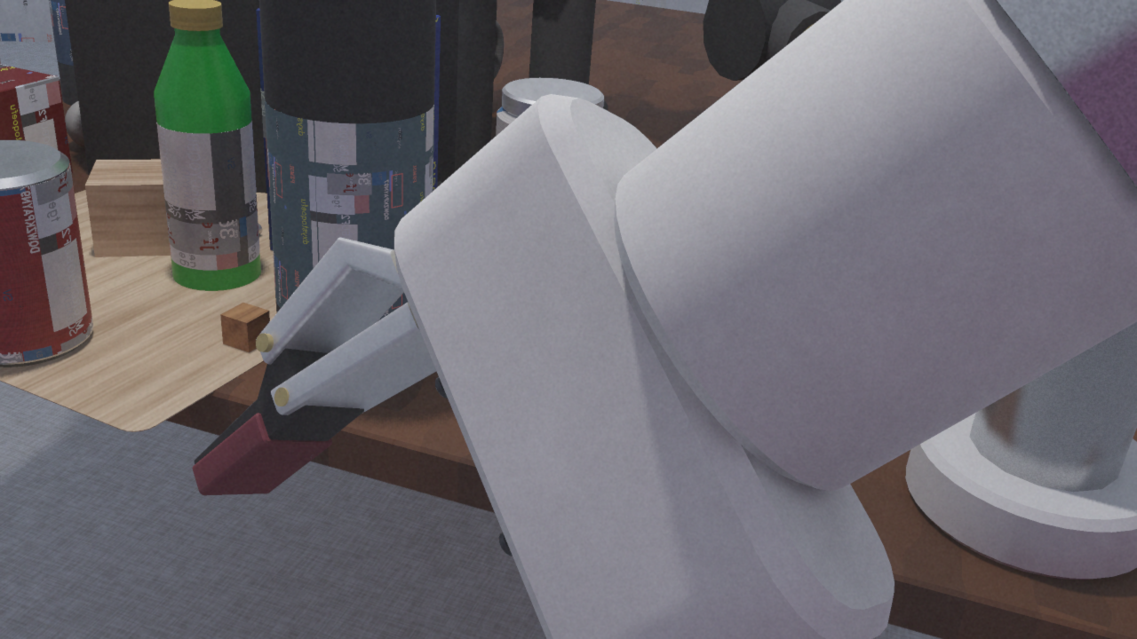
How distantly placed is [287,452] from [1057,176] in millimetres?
186

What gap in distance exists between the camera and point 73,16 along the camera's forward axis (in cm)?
80.1

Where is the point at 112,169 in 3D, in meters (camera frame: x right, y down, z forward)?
(-0.314, -0.103, 0.728)

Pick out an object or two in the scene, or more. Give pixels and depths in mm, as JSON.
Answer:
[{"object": "bottle", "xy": [207, 154], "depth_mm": 649}]

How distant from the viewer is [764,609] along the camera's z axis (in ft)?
0.54

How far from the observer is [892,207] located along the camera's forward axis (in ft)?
0.49

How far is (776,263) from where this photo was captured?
0.16 metres

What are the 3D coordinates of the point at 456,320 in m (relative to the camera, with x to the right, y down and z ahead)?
(-0.022, 0.000, 0.203)

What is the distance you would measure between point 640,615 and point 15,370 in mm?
521

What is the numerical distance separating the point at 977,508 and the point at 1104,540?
5.5cm

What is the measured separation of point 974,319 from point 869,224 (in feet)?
0.07

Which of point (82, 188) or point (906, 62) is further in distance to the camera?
point (82, 188)

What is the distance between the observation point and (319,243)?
0.55 metres

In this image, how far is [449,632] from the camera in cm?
131.3

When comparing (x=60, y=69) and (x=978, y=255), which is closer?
(x=978, y=255)

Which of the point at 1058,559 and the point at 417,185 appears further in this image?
the point at 417,185

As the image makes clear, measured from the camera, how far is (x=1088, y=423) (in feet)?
1.57

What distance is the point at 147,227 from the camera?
722 mm
